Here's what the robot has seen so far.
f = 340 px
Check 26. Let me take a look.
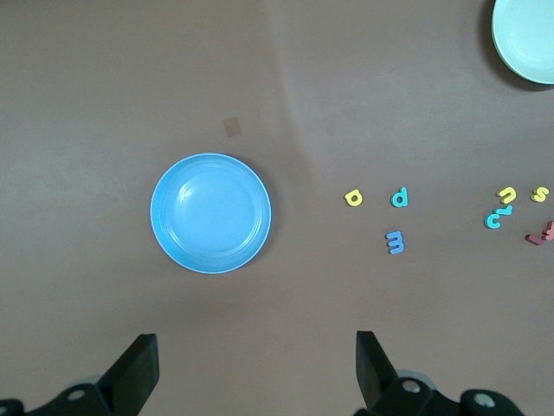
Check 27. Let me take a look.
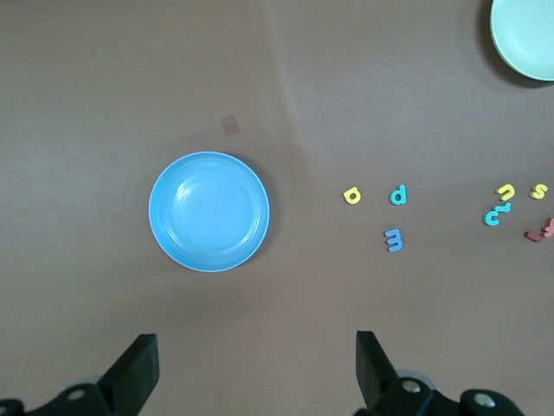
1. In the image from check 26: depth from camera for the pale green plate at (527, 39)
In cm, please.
about 52.9 centimeters
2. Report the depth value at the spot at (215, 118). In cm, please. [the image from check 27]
about 55.4 centimeters
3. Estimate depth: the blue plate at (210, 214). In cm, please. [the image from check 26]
about 56.7 centimeters
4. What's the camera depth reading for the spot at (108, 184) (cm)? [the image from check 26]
about 57.0 centimeters
